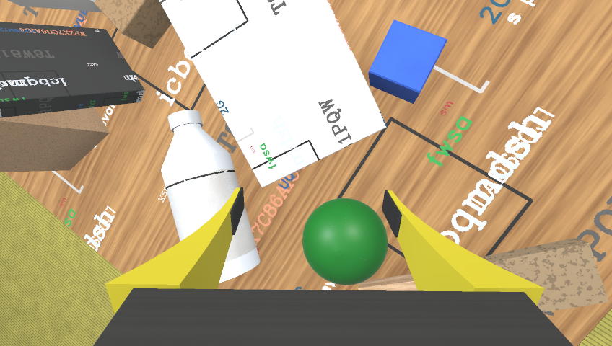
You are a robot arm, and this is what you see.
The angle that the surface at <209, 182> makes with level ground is 43°.
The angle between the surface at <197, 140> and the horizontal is 55°.
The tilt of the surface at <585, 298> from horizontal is 0°.
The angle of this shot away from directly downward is 14°.
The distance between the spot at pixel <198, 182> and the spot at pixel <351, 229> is 137 millimeters.
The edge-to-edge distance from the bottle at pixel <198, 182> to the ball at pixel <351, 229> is 51 millimeters.
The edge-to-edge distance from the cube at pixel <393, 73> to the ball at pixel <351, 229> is 98 millimeters.
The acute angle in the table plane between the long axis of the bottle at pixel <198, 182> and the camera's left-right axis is 73°.
